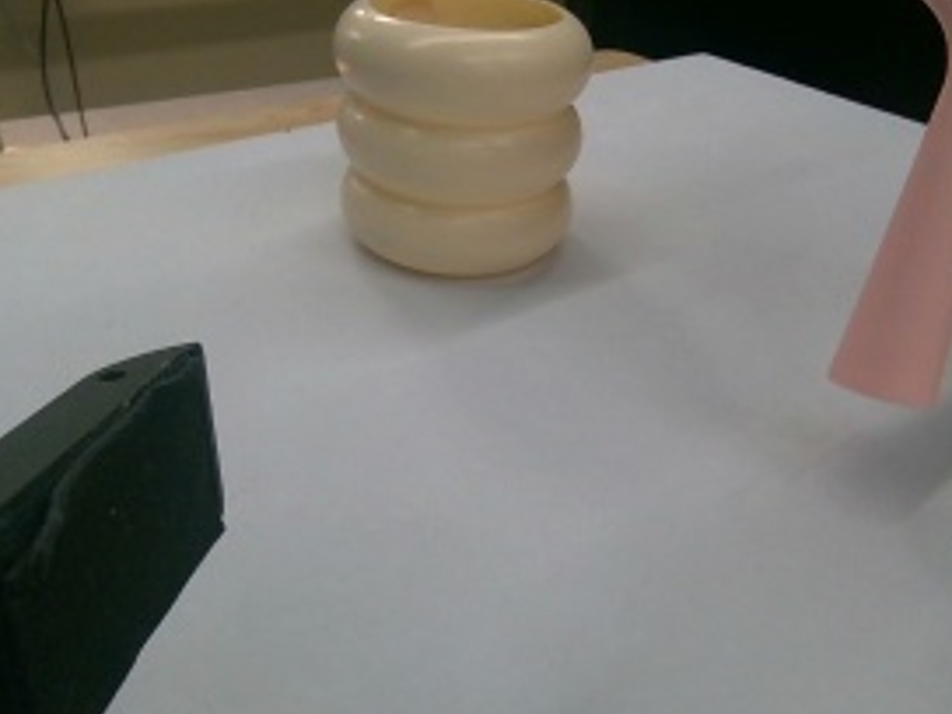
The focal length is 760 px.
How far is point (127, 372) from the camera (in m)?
0.082
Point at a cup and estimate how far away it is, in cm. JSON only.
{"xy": [463, 57], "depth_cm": 26.8}
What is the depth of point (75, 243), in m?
0.324
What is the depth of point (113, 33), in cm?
134.4
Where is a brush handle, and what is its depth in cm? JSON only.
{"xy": [890, 362], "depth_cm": 22.2}
